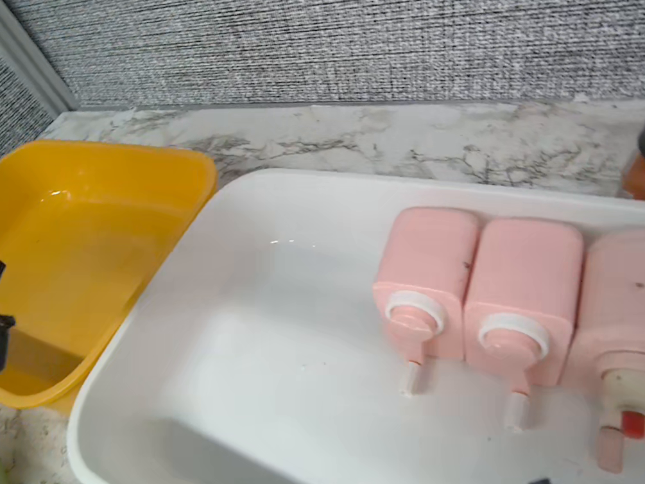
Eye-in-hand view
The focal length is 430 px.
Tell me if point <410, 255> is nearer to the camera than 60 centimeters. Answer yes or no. Yes.
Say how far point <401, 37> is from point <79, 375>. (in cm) Going straight from point <401, 37> to point <79, 375> covers 44.7 centimeters.
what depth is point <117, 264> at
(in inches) Looking through the camera, point <117, 264> is about 18.8 inches away.
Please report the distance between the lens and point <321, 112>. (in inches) Point <321, 112> has a depth from the camera of 21.5 inches.
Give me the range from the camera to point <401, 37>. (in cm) From the viewpoint of this photo, point <401, 37> is 50.2 centimeters away.
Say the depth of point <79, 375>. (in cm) Along the camera's viewing axis, point <79, 375> is 29.3 centimeters out.
